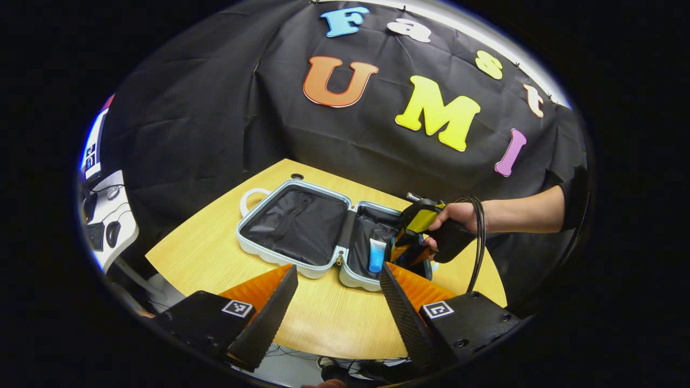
Prompt: Looking at this photo, what's the depth of the spot at pixel column 453, row 224? Give it in mm. Tell me briefly.
Response: 228 mm.

Prompt: How far back from the lens is the spot at pixel column 374, row 303? Give it in mm. Answer in a sentence.
Response: That's 292 mm.

Prompt: For this image, determine the depth of the spot at pixel column 326, row 113. Give it in mm. Tell me briefly.
Response: 657 mm from the camera.

Prompt: Let me know the depth of the spot at pixel column 366, row 170. Give it in mm. Tell me briefly.
Response: About 757 mm from the camera.

